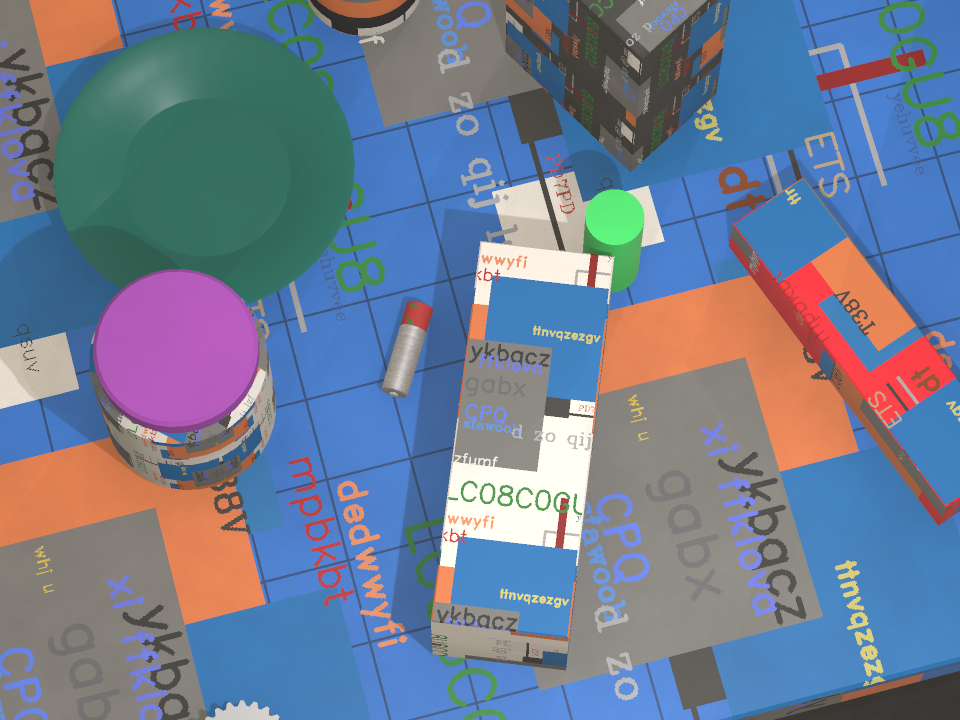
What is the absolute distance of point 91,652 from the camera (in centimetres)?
201.4

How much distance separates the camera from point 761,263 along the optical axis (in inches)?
80.28

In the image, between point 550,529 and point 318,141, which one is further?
point 318,141

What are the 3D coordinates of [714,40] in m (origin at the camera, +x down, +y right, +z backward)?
(-0.165, 0.121, -2.015)

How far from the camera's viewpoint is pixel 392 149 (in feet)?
6.88

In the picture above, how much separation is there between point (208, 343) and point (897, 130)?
40.7 cm

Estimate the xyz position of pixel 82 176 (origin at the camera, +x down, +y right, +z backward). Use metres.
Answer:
(-0.098, -0.211, -2.077)

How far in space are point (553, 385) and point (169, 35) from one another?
30.0 cm

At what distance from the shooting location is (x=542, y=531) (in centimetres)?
195.7

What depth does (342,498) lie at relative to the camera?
2038mm

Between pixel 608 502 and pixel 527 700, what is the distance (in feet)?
0.37

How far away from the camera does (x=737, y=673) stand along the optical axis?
2010 millimetres

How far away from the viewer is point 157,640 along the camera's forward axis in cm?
201.6

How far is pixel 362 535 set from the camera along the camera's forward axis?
2032 millimetres

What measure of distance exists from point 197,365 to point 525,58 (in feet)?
0.91

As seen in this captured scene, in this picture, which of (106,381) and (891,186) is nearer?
(106,381)

